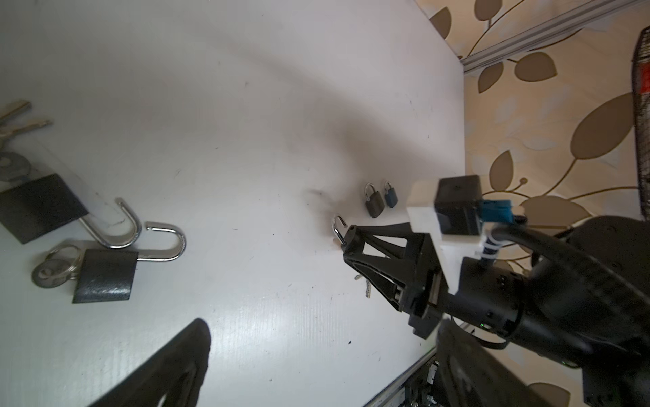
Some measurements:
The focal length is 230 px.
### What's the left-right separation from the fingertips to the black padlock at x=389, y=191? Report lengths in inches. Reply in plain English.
4.6 inches right to line up with the black padlock at x=389, y=191.

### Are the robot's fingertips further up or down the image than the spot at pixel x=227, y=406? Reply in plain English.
In the image, the robot's fingertips appear further up.

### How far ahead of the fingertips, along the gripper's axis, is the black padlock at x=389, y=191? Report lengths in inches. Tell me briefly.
Approx. 11.6 inches.

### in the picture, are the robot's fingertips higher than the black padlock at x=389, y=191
No.

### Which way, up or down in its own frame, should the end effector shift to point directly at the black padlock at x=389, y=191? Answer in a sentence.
In the gripper frame, the vertical direction toward the black padlock at x=389, y=191 is down.

